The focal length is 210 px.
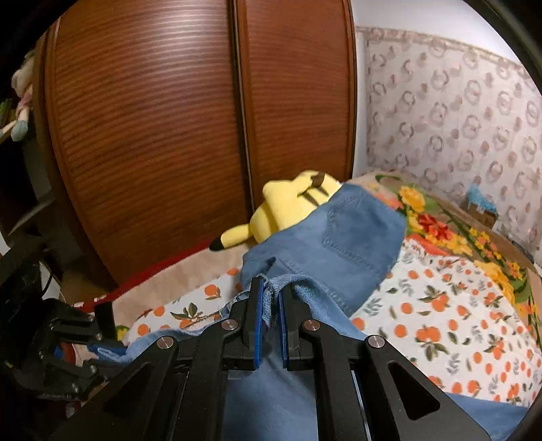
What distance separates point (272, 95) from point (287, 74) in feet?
0.462

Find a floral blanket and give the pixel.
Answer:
[437,227]

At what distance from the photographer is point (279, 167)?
101.2cm

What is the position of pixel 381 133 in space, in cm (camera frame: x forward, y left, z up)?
(168.8, -103.2, 95.1)

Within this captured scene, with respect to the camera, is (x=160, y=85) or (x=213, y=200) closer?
(x=160, y=85)

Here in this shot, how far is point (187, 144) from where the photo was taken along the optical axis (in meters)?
0.705

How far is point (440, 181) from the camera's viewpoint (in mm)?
1372

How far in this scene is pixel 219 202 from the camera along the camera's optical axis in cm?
91.7

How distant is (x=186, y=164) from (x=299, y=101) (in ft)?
1.999

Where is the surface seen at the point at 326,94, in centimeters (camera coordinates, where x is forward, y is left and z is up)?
(96.4, -29.0, 75.6)

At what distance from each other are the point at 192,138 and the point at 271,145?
37.0 cm

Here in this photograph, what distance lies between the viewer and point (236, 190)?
94.5 cm

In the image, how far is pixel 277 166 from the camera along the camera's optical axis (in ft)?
3.289

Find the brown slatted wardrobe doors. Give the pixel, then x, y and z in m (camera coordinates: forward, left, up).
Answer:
(169, 136), at (0.645, 0.369, 0.346)

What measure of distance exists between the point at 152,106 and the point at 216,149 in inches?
12.43

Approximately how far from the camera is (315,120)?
1.010 meters

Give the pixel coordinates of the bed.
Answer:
(440,305)

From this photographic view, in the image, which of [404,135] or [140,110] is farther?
[404,135]

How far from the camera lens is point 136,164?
0.612 meters

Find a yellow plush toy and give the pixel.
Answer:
[291,207]

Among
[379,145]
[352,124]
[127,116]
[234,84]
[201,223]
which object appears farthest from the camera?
[379,145]
